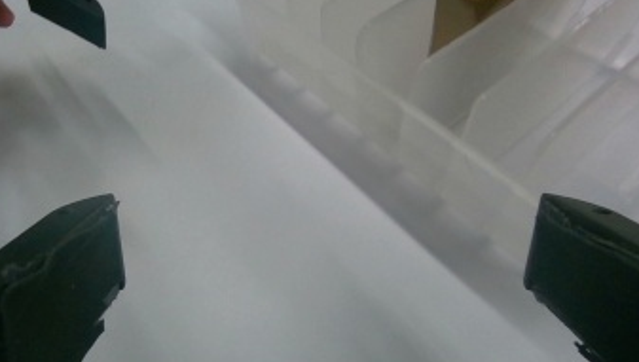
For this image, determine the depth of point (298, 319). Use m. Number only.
0.168
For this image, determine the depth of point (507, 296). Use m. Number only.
0.168
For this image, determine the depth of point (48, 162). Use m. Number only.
0.219
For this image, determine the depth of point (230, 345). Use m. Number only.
0.163
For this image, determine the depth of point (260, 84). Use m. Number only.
0.241
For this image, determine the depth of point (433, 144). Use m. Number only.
0.159
